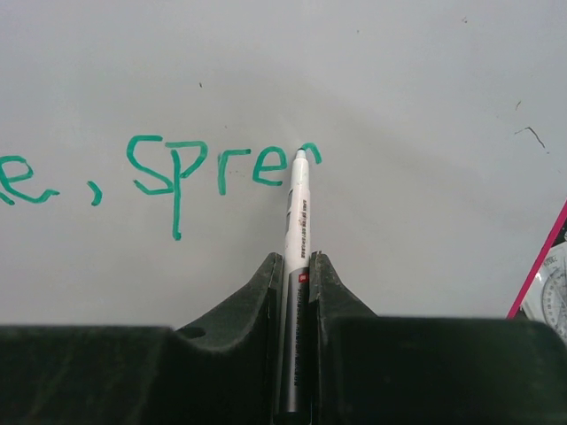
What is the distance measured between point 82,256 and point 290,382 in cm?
16.9

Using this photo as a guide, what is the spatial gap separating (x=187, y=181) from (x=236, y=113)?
0.04m

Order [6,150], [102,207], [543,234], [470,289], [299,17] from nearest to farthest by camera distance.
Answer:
[299,17], [6,150], [102,207], [543,234], [470,289]

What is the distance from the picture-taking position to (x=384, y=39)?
0.529ft

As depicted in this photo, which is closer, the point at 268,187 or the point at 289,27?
the point at 289,27

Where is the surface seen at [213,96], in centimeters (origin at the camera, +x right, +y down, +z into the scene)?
(-3.0, -5.1, 17.3)

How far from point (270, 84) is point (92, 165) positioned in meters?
0.09

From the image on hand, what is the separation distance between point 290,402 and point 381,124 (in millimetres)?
135

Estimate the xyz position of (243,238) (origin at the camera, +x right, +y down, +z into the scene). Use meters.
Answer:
(-0.022, 0.015, 0.220)

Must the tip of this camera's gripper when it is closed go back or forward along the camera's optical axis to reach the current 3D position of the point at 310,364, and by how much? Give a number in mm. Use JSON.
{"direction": "back", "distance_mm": 51}

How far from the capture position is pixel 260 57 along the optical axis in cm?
16.4

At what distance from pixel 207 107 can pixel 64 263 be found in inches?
4.94

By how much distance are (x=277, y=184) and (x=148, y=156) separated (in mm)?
63

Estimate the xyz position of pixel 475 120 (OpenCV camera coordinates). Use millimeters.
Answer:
(96, -46, 184)

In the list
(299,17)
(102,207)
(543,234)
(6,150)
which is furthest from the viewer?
(543,234)

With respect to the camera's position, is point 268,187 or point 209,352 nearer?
point 209,352

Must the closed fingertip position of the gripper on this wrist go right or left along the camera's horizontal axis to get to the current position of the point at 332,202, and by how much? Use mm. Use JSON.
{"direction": "right", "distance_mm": 21}

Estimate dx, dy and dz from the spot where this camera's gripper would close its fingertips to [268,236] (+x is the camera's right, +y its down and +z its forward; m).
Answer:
(-0.014, -0.006, 0.070)

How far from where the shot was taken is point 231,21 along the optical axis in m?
0.16

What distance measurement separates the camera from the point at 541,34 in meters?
0.16

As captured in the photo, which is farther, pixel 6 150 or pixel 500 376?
pixel 6 150

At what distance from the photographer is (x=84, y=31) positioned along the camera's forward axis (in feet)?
0.51

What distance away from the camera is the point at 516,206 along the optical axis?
8.55 inches

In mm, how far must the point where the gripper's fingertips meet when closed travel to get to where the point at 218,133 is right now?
75

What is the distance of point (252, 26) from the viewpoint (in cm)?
15.7

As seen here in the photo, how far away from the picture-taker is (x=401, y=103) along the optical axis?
7.00 inches

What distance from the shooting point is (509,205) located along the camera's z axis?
0.22 m
